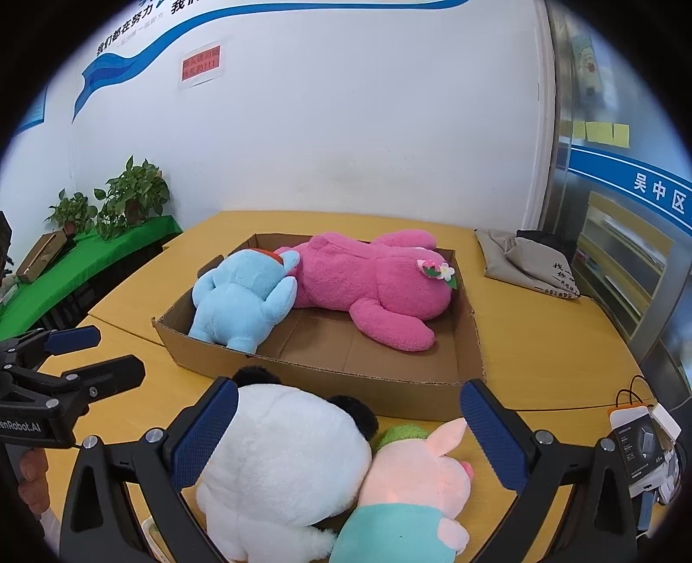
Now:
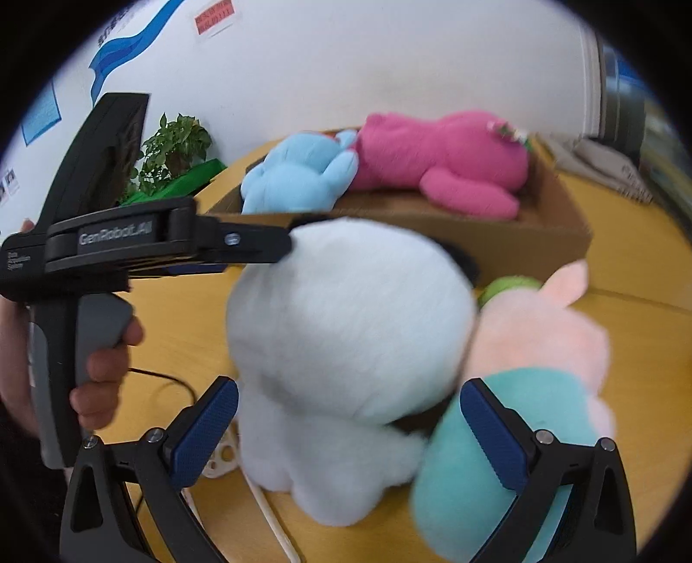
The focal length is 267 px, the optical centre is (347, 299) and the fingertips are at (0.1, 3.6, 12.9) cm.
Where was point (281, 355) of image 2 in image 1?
[241, 492]
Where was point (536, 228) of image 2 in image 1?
[436, 382]
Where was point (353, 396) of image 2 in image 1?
[286, 516]
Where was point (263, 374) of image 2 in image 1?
[228, 493]
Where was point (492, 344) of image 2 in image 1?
[379, 484]
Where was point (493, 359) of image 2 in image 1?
[378, 495]
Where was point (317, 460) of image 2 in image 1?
[267, 544]
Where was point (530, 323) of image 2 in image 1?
[407, 474]
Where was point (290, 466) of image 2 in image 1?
[247, 546]
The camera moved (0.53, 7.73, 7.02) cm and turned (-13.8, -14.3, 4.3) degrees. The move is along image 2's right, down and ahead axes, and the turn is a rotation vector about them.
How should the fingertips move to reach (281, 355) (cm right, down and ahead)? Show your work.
Same point in image 1: (241, 492)
Lens distortion: too large to triangulate
Depth ≈ 13.1 cm
Right of the camera = (x − centre x) × depth / focal length = (281 − 347) × 13.1 / 267 = -3.2 cm
Down from the camera = (y − centre y) × depth / focal length = (355 − 299) × 13.1 / 267 = 2.7 cm
From the fingertips = (right, down, depth) − fingertips = (-3.2, 2.7, 13.1) − (0.1, 3.6, 12.9) = (-3.3, -0.9, 0.2) cm
Would closing now pinch that exact spot? maybe
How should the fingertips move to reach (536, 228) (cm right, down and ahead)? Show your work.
Same point in image 1: (436, 382)
Lens distortion: too large to triangulate
Depth ≈ 17.2 cm
Right of the camera ≈ 15.5 cm
Down from the camera ≈ -5.8 cm
From the fingertips = (right, down, depth) − fingertips = (15.5, -5.8, 17.2) − (0.1, 3.6, 12.9) = (15.4, -9.4, 4.3) cm
Would closing now pinch that exact spot? no
